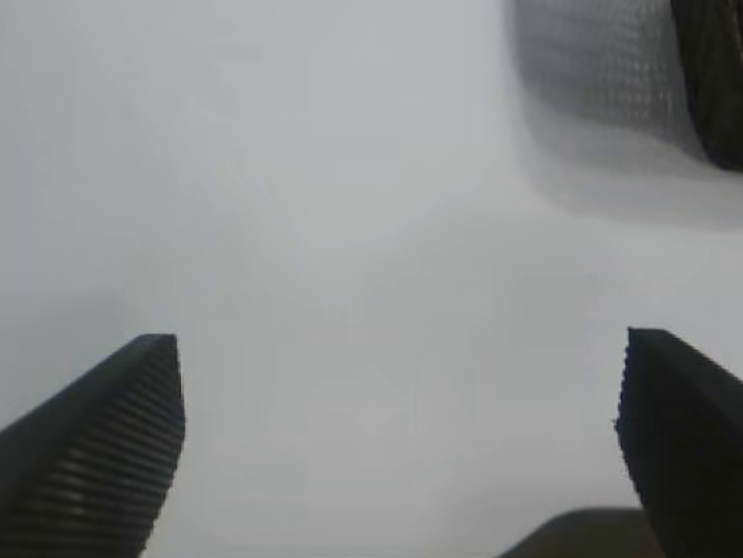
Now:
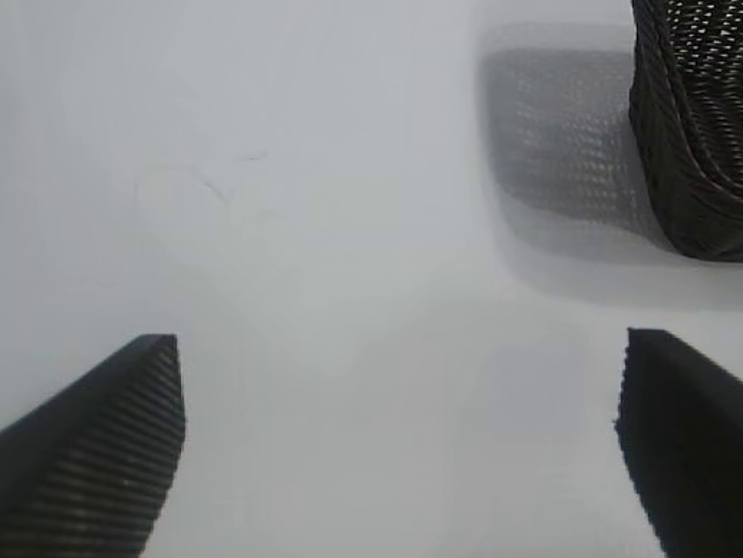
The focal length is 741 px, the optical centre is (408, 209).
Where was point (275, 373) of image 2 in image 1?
[278, 290]
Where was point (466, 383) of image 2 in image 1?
[479, 304]
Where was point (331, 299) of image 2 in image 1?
[337, 212]
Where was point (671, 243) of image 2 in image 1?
[707, 155]
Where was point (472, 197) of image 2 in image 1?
[492, 98]
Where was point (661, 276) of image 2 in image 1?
[694, 190]
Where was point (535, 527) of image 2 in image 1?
[546, 454]
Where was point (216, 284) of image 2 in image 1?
[214, 192]
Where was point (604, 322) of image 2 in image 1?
[629, 241]
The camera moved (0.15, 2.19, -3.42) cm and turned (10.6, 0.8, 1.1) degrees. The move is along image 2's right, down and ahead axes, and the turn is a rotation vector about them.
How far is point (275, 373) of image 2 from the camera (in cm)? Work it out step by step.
In image 1: (278, 290)
Lens distortion: small
Corrected for the turn = (278, 290) rotated by (-10.6, -0.8, -1.1) degrees = (265, 436)
Parallax in y = 436 − 373 = 63 px
Pixels from centre = 436 − 209 = 227 px
Depth = (focal length × move down − pixels from centre × move ahead) ÷ parallax = (741 × 2.19 − 227 × (-3.42)) ÷ 63 = (1622.79 − (-776.34)) ÷ 63 = 2399.13 ÷ 63 = 38.1 cm
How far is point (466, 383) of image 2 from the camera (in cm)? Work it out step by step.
In image 1: (479, 304)
Lens distortion: small
Corrected for the turn = (479, 304) rotated by (-10.6, -0.8, -1.1) degrees = (475, 447)
Parallax in y = 447 − 383 = 64 px
Pixels from centre = 447 − 209 = 238 px
Depth = (focal length × move down − pixels from centre × move ahead) ÷ parallax = (741 × 2.19 − 238 × (-3.42)) ÷ 64 = (1622.79 − (-813.96)) ÷ 64 = 2436.75 ÷ 64 = 38.1 cm
